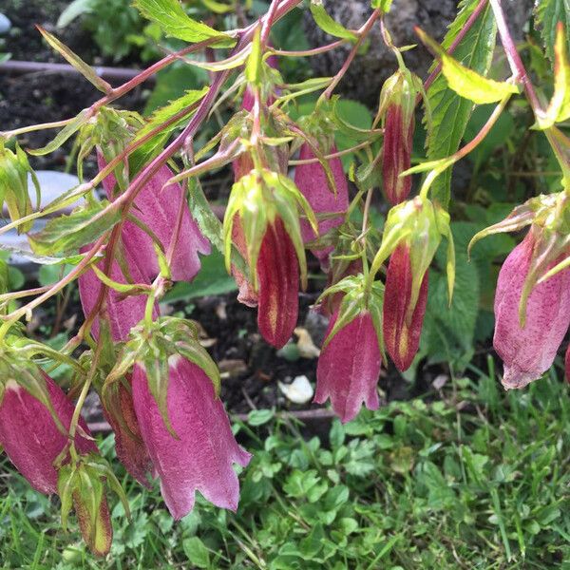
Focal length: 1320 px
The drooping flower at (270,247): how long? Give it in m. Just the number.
0.05
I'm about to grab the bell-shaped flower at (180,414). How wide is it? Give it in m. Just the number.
0.03
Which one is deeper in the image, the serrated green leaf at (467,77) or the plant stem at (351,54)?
plant stem
